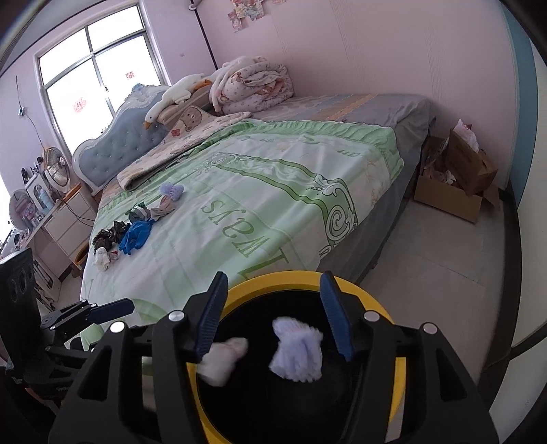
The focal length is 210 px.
**Question:** camera to the point at 360,65 distance pls
[mm] Reply in plain English.
**Answer:** Looks like 1080 mm.

**Question:** what is distance between the plush goose at 178,92 and the point at 275,61
[mm] Reply in plain English. (Use "null" if it's out of view.)
**Answer:** My estimate is 972 mm.

